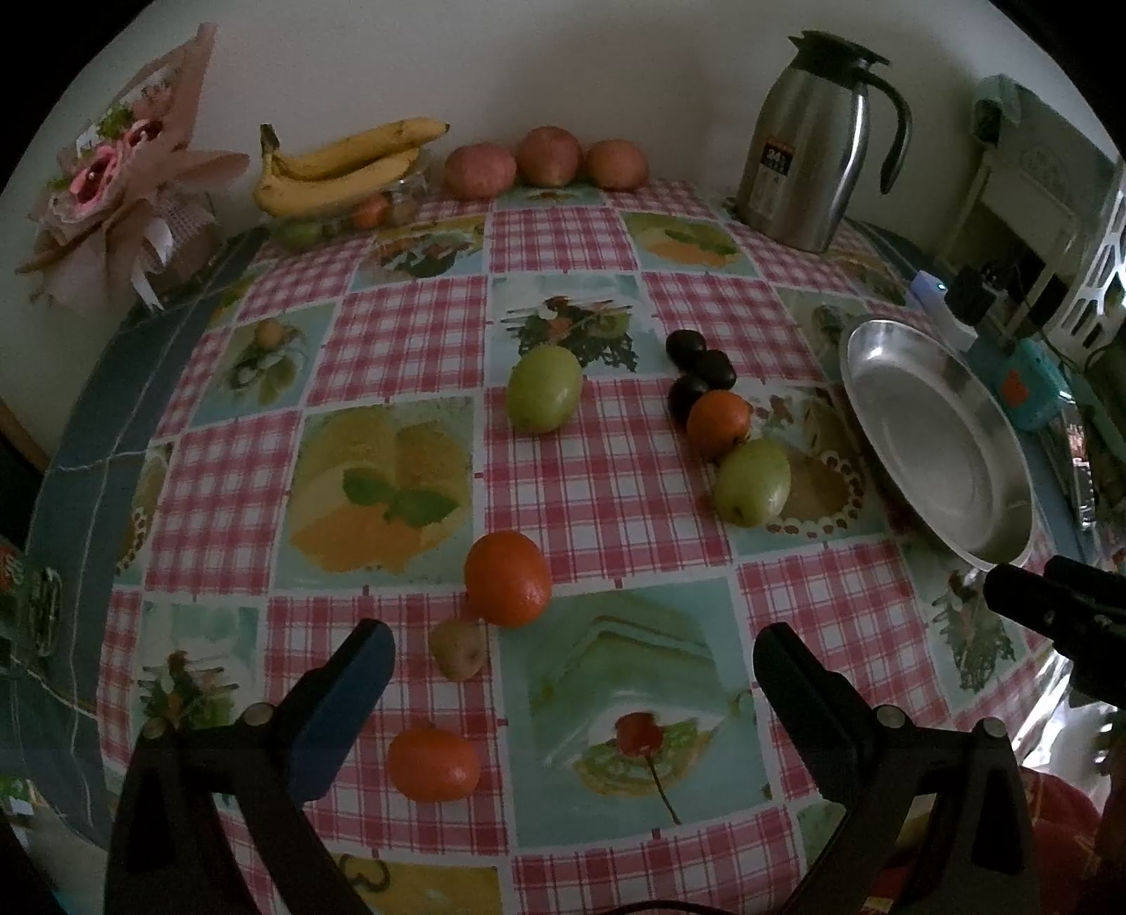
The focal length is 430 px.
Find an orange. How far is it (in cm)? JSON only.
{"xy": [506, 566], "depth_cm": 16.8}
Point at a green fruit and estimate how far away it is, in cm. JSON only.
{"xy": [545, 382], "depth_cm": 21.5}
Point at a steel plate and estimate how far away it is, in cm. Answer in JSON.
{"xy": [932, 424], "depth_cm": 26.8}
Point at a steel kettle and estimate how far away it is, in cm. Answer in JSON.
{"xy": [792, 192], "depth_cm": 32.9}
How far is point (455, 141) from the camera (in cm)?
37.3
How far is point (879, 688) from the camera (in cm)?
17.1
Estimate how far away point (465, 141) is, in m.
0.377
